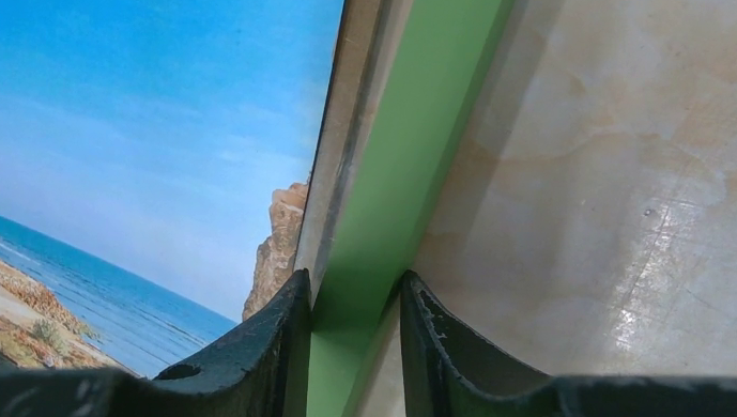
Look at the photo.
**Camera-to-surface at column 570, row 157 range, in cm? Answer in JSON.**
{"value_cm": 12.5}

**Which sits in front relative to the camera, the surface at column 186, row 86 or the surface at column 100, row 338? Answer in JSON.**
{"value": "surface at column 186, row 86"}

**For the log: distance between the surface at column 186, row 86 and the surface at column 100, row 338, in cm? Answer in JSON.**
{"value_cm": 13.5}

**How far away does the surface at column 722, row 112 sit from the point where this was shot, in cm? Answer in JSON.**
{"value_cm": 11.0}

**Taking 27 cm as the threshold, is the surface at column 613, row 49 beyond it from the camera? Answer in JSON.**
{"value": false}

**How far is the surface at column 252, row 140 beyond the surface at column 696, row 150 as seen from the camera, in cm? Answer in JSON.**
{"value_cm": 5.0}

